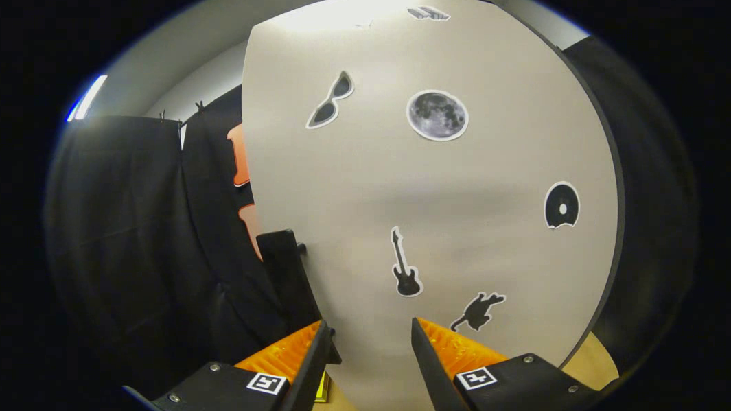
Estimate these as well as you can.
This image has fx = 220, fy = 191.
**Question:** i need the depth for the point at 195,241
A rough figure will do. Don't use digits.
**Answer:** twenty-eight inches

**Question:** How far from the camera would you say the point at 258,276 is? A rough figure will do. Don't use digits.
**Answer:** twenty-eight inches

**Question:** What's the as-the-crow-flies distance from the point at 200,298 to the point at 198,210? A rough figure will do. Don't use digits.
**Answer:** sixteen inches

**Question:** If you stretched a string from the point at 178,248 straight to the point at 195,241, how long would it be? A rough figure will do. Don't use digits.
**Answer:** four inches

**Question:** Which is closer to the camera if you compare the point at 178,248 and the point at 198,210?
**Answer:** the point at 178,248

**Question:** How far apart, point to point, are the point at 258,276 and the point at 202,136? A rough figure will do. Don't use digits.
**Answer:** twenty-eight inches

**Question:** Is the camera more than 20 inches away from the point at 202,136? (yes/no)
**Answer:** yes

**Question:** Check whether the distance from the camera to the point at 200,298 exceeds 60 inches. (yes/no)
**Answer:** no

